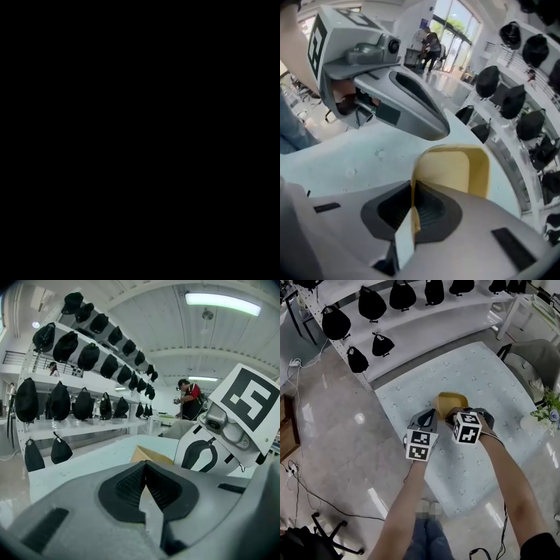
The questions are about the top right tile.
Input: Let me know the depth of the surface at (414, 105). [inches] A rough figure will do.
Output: 3
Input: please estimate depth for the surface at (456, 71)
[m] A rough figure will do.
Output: 3.91
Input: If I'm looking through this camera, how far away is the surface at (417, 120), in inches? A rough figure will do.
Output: 3
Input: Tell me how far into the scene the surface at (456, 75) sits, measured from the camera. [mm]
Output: 4015
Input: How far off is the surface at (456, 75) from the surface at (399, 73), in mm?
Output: 5884
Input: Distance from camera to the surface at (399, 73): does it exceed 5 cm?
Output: Yes
